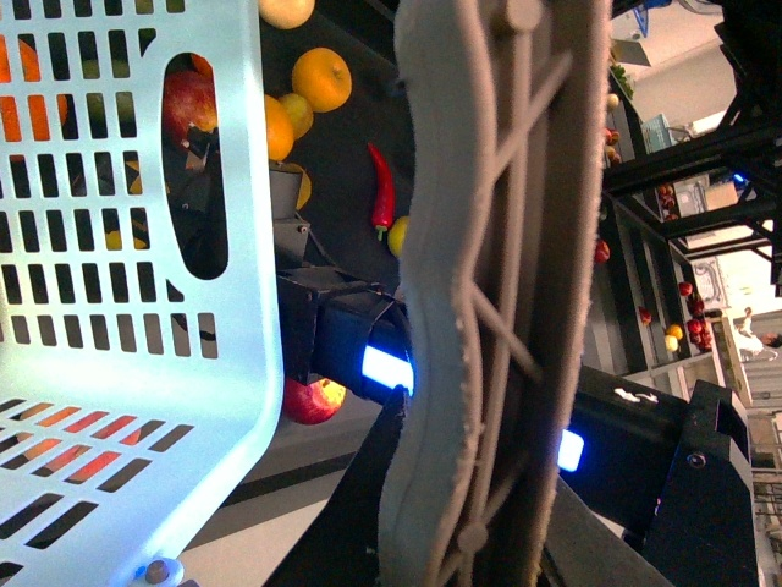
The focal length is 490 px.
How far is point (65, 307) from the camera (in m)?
0.246
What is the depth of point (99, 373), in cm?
24.4
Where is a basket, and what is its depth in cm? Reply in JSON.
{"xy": [142, 366], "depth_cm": 24.3}
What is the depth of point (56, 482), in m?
0.191
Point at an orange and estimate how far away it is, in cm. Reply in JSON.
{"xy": [321, 73], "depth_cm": 63.8}
